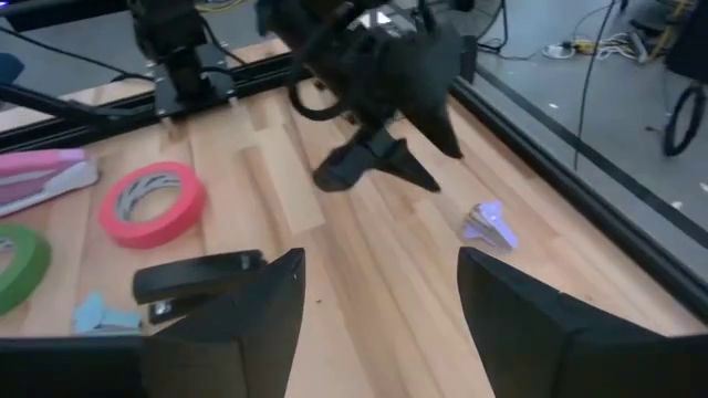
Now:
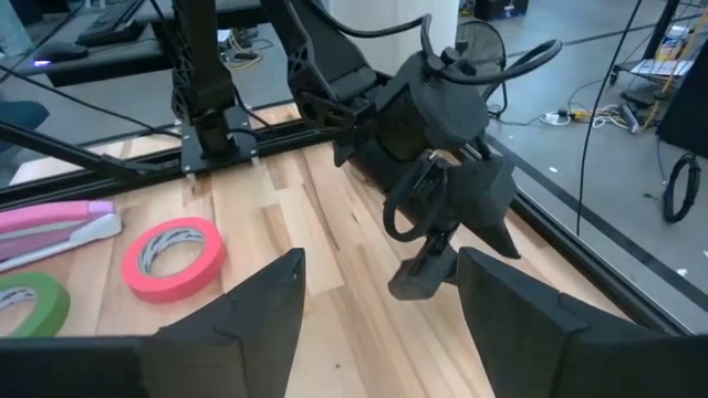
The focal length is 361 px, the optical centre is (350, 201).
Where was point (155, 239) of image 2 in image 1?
[132, 185]
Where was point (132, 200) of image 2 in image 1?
[108, 148]
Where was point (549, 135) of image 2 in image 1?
[550, 69]
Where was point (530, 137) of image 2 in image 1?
[531, 72]
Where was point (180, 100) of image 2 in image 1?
[142, 34]
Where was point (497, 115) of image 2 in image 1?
[497, 50]
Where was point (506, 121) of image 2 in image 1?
[506, 55]
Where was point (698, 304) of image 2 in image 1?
[689, 235]
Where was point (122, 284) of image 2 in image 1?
[101, 232]
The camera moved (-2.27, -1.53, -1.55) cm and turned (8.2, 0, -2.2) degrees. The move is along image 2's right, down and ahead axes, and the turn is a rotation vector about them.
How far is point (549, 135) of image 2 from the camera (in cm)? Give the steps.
Same point in image 1: (550, 69)
Lens distortion: small
Corrected for the turn = (550, 69) rotated by (-8.2, 0, 2.2) degrees = (546, 132)
Parallax in x = 546 − 549 = -3 px, too small to triangulate
Estimated depth ≈ 218.5 cm
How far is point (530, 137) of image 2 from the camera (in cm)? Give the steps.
Same point in image 1: (531, 72)
Lens distortion: small
Corrected for the turn = (531, 72) rotated by (-8.2, 0, 2.2) degrees = (528, 134)
Parallax in y = 134 − 137 = -3 px, too small to triangulate
Estimated depth ≈ 218.0 cm
